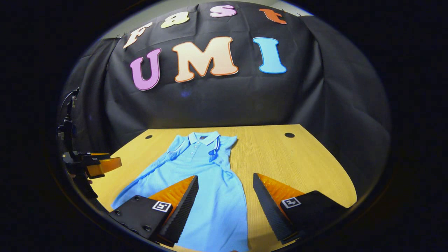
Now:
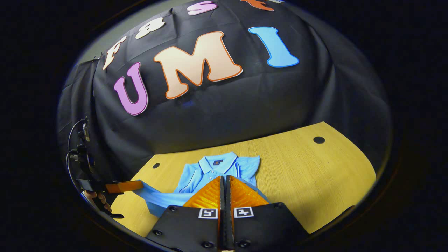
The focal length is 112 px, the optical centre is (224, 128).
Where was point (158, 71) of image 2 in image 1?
[174, 58]
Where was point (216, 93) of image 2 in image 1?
[214, 85]
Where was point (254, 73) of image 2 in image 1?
[247, 74]
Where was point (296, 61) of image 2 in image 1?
[284, 70]
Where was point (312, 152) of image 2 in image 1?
[281, 142]
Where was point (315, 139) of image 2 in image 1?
[286, 134]
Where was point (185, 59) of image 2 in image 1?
[197, 54]
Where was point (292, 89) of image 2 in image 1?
[275, 92]
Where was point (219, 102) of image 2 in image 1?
[215, 92]
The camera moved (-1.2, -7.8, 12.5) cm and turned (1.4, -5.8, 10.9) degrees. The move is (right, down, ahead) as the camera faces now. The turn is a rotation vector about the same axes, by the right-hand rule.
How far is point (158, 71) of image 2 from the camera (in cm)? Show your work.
In image 1: (174, 58)
Lens distortion: too large to triangulate
Depth ≈ 39.2 cm
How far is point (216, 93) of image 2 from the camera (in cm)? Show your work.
In image 1: (214, 85)
Lens distortion: too large to triangulate
Depth ≈ 44.7 cm
